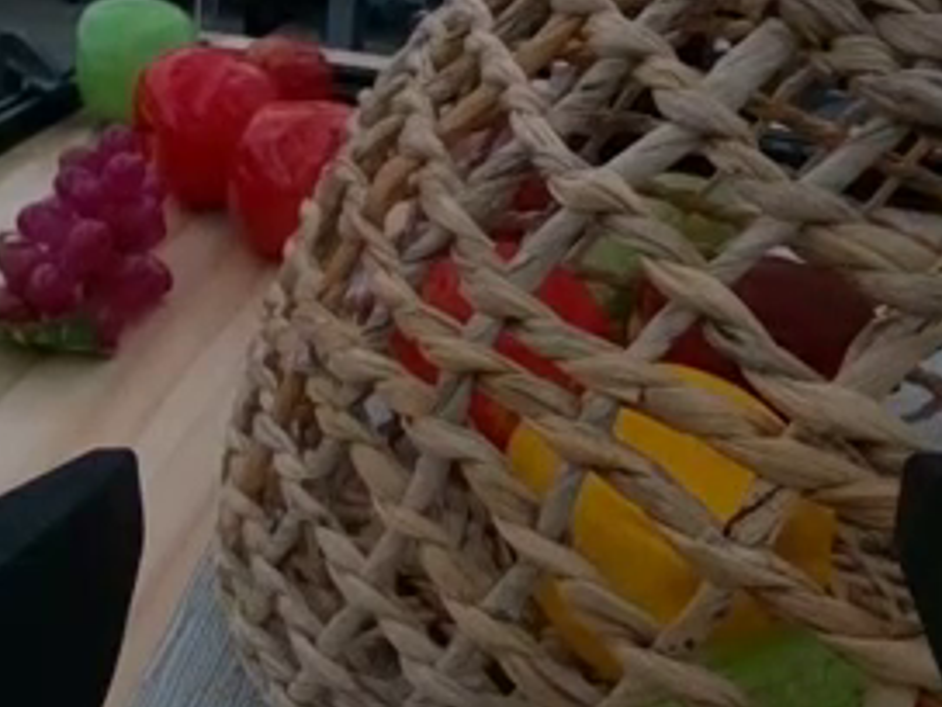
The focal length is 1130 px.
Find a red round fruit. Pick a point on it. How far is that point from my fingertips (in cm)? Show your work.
Where the fingertips would meet: pixel (542, 511), depth ≈ 11.0 cm
Red round fruit: pixel (296, 133), depth ≈ 53.3 cm
Ahead = object depth - fingertip depth = 53.3 - 11.0 = 42.3 cm
Right of the fingertips ≈ -7.8 cm
Down from the fingertips ≈ -10.5 cm
Straight-line distance = √(ahead² + right² + down²) = √(42.3² + (-7.8)² + (-10.5)²) = 44.3 cm
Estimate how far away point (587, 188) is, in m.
0.163
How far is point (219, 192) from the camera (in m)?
0.583
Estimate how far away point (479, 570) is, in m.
0.192
